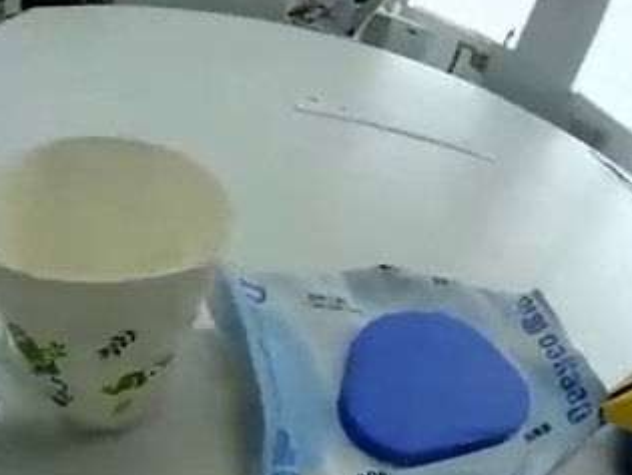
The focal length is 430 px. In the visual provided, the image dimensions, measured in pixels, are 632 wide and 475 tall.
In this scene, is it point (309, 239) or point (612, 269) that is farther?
point (612, 269)

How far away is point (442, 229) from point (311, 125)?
0.162m

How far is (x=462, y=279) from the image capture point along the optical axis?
273 millimetres

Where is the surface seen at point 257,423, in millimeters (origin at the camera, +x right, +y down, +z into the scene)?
(-21, 69, 146)

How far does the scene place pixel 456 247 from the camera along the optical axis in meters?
0.303

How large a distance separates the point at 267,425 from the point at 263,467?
0.016m

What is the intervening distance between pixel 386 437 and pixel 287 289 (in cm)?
7.5

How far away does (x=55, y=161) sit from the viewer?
0.360ft

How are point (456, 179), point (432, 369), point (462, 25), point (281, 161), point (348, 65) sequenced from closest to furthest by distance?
1. point (432, 369)
2. point (281, 161)
3. point (456, 179)
4. point (348, 65)
5. point (462, 25)

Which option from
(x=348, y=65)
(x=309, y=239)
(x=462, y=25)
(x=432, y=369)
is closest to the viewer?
(x=432, y=369)

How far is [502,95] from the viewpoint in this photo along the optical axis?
1.569m

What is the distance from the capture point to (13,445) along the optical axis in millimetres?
104

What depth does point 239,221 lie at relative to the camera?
9.56 inches

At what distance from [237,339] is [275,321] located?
17 mm

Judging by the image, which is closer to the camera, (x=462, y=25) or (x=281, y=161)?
(x=281, y=161)

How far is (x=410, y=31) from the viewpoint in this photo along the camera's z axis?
3.087 metres

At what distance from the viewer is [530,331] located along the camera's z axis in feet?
0.734

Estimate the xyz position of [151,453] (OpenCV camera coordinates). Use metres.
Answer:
(-0.056, 0.073, 0.123)

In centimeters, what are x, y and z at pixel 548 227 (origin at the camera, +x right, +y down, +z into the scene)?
(26.2, -2.3, 42.7)

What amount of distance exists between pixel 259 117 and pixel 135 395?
309 millimetres

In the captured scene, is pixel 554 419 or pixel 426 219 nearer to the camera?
pixel 554 419

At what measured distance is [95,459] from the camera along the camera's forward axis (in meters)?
0.113

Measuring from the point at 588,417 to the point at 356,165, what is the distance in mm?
258
